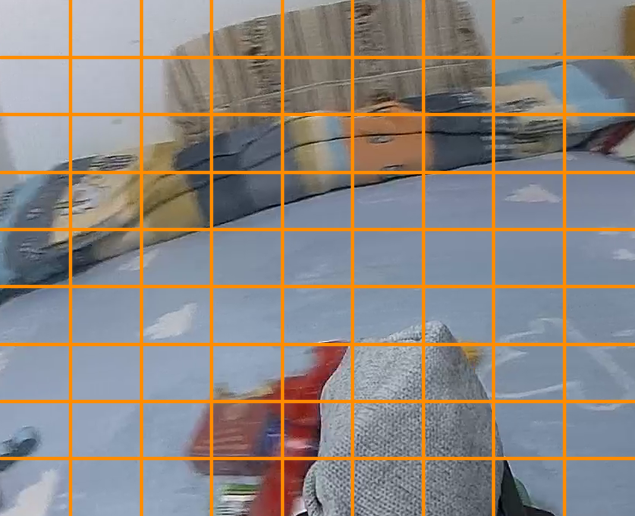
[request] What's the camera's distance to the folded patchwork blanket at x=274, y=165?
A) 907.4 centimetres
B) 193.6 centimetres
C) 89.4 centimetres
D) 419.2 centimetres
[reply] C)
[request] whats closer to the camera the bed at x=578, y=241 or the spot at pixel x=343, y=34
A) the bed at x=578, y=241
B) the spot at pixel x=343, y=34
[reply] A)
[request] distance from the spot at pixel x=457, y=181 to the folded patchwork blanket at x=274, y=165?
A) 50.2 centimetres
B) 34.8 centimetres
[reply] B)
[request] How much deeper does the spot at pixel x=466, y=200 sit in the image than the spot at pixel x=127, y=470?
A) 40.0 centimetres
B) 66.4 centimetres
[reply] A)
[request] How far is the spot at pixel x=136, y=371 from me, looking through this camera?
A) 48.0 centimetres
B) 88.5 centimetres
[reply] A)
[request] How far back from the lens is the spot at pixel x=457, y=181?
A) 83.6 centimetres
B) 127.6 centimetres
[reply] A)
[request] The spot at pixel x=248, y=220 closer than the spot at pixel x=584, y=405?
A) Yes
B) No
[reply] B)
